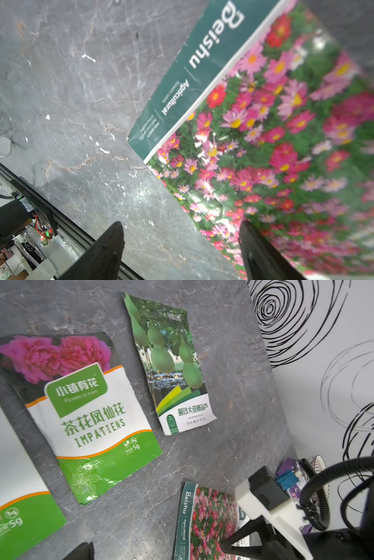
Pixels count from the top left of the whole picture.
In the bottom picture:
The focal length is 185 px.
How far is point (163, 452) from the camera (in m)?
0.242
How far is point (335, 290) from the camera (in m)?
0.424
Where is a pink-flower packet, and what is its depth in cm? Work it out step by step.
Location: (92, 410)
Edge pixels: (35, 422), (124, 369)
Apparent size = √((124 - 35)² + (422 - 369)²) = 104 px
Physical size ≈ 10.4 cm
Depth = focal length × physical size / apparent size = 185 × 10.4 / 104 = 18.5 cm
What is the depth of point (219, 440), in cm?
32.1
